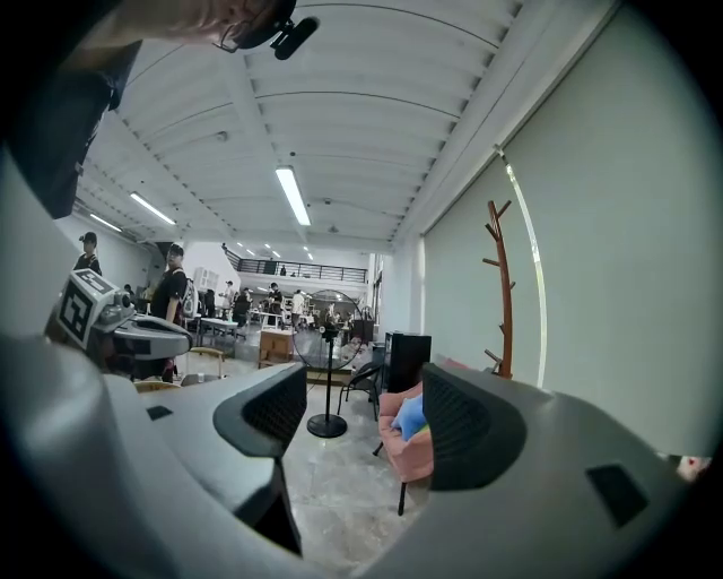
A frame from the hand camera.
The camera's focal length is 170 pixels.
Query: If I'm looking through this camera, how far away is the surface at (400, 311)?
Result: 3.11m.
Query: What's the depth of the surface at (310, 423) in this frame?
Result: 1.49m.
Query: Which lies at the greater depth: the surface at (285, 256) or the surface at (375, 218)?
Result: The surface at (285, 256).
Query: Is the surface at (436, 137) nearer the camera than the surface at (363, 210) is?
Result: Yes.
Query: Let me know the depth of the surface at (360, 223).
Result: 3.35m.
